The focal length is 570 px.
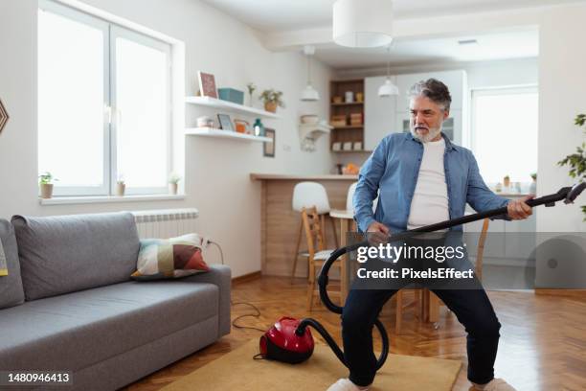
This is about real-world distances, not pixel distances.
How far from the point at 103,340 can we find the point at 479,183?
180cm

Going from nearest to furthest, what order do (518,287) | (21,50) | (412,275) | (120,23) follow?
(412,275), (21,50), (120,23), (518,287)

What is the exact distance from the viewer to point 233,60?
225 inches

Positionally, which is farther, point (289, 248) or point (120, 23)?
point (289, 248)

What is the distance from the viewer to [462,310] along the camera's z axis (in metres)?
2.31

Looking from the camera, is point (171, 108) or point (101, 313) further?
point (171, 108)

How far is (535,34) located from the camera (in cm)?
645

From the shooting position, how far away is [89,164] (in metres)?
4.15

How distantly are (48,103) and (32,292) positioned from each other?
4.85 ft

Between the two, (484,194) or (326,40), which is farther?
(326,40)

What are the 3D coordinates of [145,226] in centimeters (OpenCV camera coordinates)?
(-109, 23, 420)

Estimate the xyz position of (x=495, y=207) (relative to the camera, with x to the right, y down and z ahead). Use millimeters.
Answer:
(840, 50, 2357)

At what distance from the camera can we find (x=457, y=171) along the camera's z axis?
7.88 ft

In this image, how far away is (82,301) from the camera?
9.34 feet

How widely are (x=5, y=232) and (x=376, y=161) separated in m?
1.82

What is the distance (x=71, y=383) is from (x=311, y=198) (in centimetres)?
350

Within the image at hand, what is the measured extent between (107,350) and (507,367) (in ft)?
6.85

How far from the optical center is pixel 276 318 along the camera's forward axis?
13.8ft

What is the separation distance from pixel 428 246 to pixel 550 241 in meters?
3.53

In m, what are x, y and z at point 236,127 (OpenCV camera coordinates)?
(-0.56, -0.66, 5.57)

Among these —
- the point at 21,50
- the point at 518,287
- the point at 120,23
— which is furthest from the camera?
the point at 518,287

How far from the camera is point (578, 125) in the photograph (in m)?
5.07

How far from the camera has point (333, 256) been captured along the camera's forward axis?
245cm
